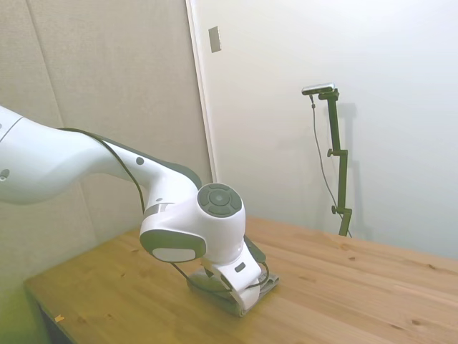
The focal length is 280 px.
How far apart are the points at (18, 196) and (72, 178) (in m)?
0.063
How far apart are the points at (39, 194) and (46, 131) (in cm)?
8.3
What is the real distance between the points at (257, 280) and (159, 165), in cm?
28.3
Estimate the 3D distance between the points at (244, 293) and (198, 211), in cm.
19.9
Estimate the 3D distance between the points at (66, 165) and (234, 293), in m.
0.387
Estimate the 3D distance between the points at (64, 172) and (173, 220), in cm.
16.6
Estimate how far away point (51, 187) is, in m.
0.364
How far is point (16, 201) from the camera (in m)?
0.357
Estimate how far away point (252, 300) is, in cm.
53.7
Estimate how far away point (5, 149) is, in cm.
32.5
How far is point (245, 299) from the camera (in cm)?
51.9
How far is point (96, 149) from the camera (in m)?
0.428
